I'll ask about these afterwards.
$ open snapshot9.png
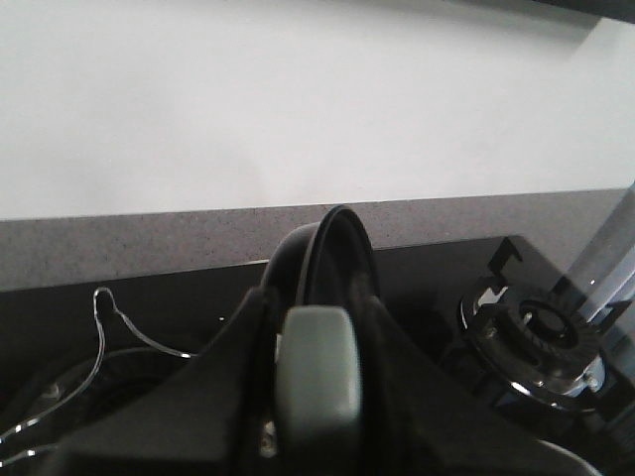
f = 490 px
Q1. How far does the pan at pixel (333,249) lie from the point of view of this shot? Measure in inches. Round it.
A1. 8

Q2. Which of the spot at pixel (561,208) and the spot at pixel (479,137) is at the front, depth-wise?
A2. spot at pixel (479,137)

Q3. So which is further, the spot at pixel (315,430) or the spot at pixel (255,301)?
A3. spot at pixel (255,301)

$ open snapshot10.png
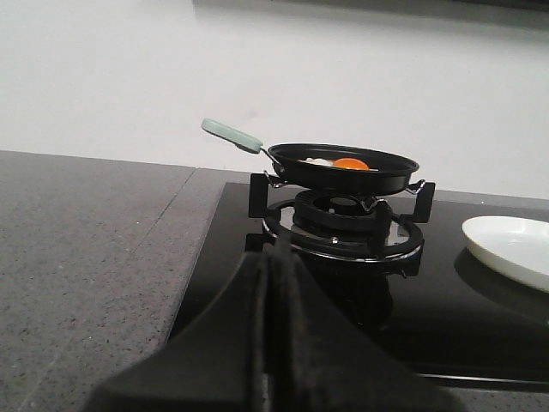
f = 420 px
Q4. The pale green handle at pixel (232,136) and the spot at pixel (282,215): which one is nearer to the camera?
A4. pale green handle at pixel (232,136)

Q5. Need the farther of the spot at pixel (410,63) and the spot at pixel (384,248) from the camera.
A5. spot at pixel (410,63)

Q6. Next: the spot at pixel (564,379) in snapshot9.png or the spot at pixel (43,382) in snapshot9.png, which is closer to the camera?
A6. spot at pixel (43,382) in snapshot9.png

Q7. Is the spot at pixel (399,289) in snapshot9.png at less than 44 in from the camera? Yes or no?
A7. yes

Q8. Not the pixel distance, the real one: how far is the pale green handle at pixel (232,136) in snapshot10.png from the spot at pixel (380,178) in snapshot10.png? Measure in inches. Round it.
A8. 6

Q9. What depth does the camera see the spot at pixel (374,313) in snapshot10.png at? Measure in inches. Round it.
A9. 13

